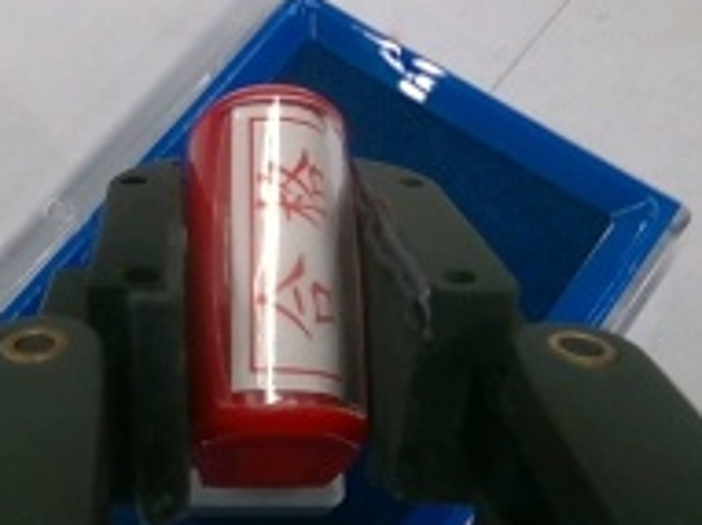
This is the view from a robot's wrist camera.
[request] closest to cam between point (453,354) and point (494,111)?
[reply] It looks like point (453,354) is nearer.
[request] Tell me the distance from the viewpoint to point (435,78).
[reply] About 15.7 centimeters from the camera.
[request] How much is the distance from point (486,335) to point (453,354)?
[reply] I get 0.4 centimeters.
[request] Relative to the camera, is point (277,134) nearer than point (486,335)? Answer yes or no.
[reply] no
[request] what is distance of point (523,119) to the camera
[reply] Maybe 15.4 centimeters.
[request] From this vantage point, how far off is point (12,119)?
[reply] Around 16.5 centimeters.
